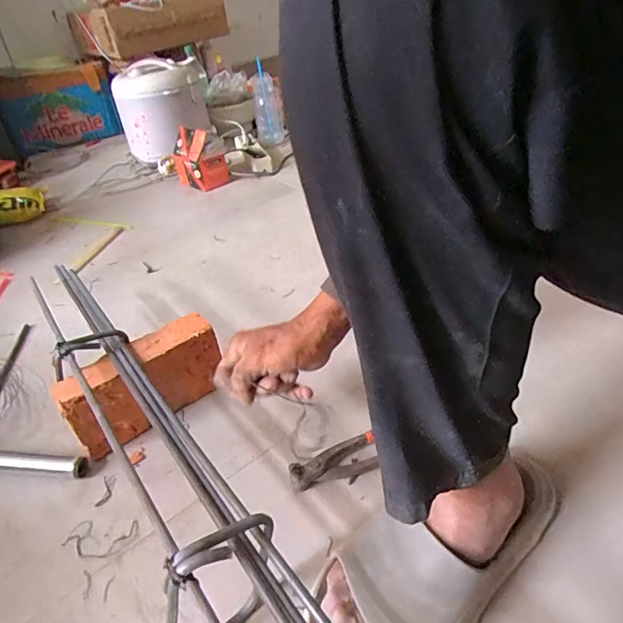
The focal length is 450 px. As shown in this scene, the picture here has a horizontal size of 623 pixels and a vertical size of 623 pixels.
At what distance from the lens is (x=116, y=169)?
1.35 metres

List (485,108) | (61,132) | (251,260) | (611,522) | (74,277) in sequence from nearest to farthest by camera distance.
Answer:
(485,108), (611,522), (74,277), (251,260), (61,132)

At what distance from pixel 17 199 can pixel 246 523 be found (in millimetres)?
1109

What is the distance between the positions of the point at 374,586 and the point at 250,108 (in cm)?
156.3

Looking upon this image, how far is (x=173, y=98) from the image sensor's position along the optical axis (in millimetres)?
1277

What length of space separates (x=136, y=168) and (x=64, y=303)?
2.226 feet

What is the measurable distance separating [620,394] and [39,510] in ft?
2.20

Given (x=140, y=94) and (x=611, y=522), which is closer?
(x=611, y=522)

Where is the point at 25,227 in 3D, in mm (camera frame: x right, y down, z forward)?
(-658, -193, 1041)

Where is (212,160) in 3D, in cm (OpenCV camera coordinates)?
(-24.9, -37.8, 113.4)

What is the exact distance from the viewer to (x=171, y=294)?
0.80m

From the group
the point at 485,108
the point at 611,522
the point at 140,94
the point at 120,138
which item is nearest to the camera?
the point at 485,108

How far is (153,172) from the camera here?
1.34m

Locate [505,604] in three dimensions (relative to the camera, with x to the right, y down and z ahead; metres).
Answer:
(0.161, 0.243, 0.375)

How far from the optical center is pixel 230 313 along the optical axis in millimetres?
735

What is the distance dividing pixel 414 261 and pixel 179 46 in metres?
1.80

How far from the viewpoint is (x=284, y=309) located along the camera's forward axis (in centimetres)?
75.1

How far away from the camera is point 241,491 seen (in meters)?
0.49

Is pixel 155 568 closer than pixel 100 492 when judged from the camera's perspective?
Yes

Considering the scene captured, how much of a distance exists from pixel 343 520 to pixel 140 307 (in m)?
0.49

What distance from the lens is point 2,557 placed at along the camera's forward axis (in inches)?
17.97

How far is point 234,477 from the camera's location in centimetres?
50.1

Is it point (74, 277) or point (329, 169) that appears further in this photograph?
point (74, 277)
